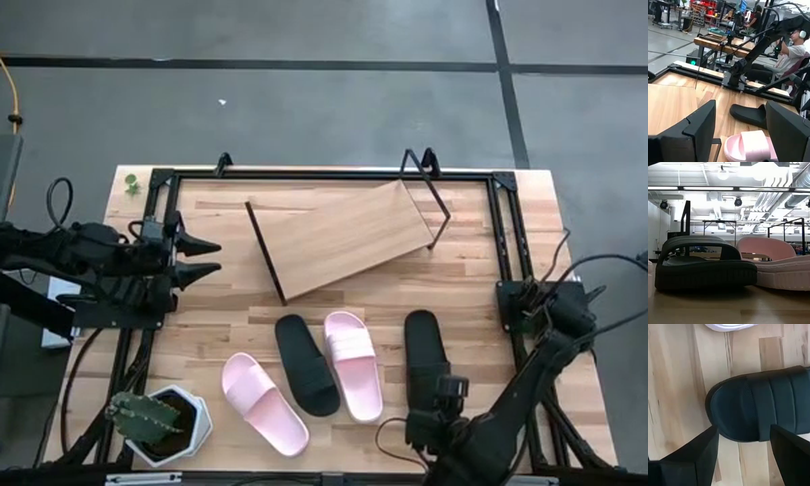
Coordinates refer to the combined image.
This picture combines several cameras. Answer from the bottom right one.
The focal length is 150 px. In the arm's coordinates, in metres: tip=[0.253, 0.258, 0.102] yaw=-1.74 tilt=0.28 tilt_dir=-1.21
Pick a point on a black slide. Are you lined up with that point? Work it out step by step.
Black slide: at (779, 402)
Going straight down, the gripper lands at: (726, 406)
Offset right in the image ≈ 0.062 m
Offset up in the image ≈ 0.006 m
Image right, in the arm's axes = (cos(yaw), sin(yaw)) = (cos(-1.74), sin(-1.74)) = (-0.168, -0.986)
Image up, in the arm's axes = (-sin(yaw), cos(yaw)) = (0.986, -0.168)
Move = offset right × image right + offset up × image up = 0.062 × (-0.168, -0.986) + 0.006 × (0.986, -0.168) = (-0.004, -0.062) m
Target = tip + move = (0.253, 0.258) + (-0.004, -0.062) = (0.249, 0.196) m
Distance to move = √((-0.004)² + (-0.062)²) = 0.062 m
Lined up (within 0.02 m)? 0.062 ≥ 0.02, so no
